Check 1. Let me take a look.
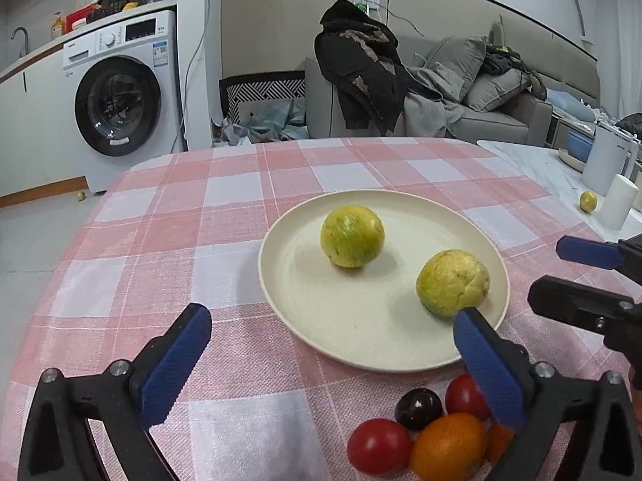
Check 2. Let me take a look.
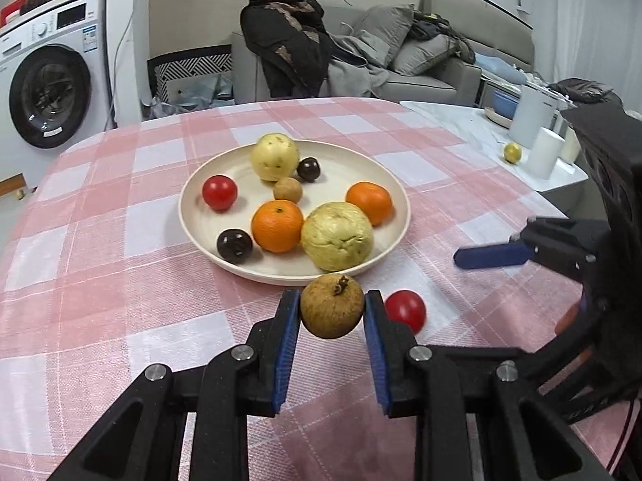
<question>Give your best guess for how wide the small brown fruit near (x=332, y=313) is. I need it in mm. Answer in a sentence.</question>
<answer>My estimate is 25mm.</answer>
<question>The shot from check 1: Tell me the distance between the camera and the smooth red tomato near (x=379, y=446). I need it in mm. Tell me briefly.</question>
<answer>Maybe 101mm.</answer>
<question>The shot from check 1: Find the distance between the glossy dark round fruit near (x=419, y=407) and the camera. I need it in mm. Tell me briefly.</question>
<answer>122mm, roughly.</answer>
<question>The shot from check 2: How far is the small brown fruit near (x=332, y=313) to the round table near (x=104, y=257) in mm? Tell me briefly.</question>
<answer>Roughly 208mm.</answer>
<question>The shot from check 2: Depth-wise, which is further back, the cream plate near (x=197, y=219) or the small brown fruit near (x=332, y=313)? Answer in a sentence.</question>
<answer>The cream plate, it's more distant.</answer>
